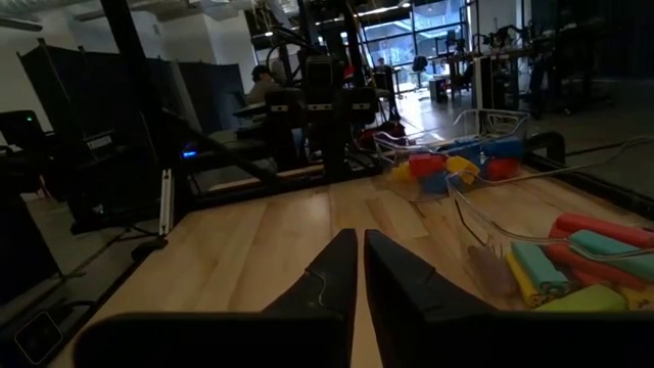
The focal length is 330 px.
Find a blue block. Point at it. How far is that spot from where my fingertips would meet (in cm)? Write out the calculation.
Where the fingertips would meet: at (363, 243), depth ≈ 10.9 cm
Blue block: at (505, 147), depth ≈ 60.8 cm
Forward = object depth - fingertip depth = 60.8 - 10.9 = 49.9 cm
Right of the fingertips ≈ 30.9 cm
Down from the fingertips ≈ -9.0 cm
Straight-line distance = √(forward² + right² + down²) = √(49.9² + 30.9² + (-9.0)²) = 59.4 cm
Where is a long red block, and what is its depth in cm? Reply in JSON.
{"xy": [573, 223], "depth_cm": 34.7}
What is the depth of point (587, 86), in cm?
422.6
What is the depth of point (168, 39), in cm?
422.0
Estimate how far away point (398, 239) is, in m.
0.475
